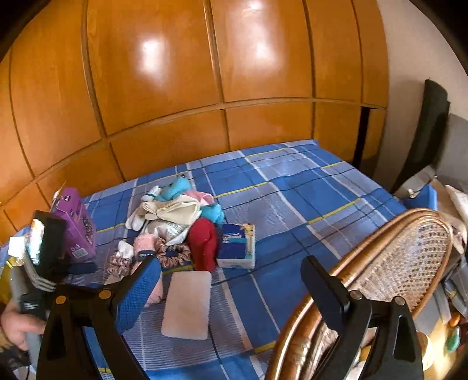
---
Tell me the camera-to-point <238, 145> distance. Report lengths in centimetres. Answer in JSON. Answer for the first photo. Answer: {"value_cm": 61.6}
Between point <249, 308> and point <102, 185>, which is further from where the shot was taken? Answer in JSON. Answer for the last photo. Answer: {"value": "point <102, 185>"}
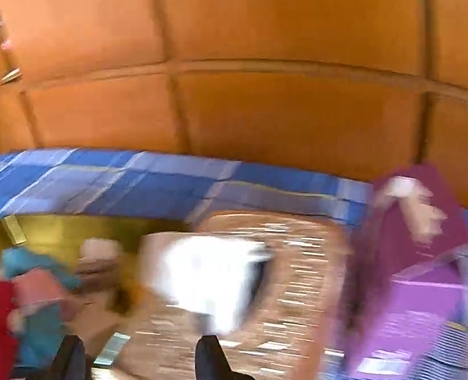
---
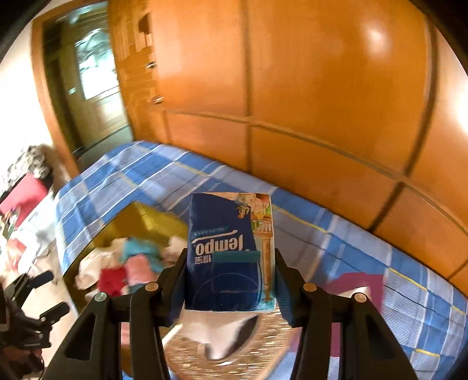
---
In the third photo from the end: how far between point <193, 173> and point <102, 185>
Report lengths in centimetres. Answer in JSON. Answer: {"value_cm": 34.7}
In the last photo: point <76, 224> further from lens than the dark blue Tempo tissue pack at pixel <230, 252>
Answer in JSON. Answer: {"value": true}
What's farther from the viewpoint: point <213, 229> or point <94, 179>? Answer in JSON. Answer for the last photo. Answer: {"value": "point <94, 179>"}
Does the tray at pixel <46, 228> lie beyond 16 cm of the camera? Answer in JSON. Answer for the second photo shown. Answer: {"value": true}
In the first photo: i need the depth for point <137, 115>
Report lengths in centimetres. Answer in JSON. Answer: {"value_cm": 44.3}
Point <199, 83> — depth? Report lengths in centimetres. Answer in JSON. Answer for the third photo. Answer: {"value_cm": 41.5}
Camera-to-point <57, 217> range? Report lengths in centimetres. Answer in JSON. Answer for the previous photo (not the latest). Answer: {"value_cm": 37.8}
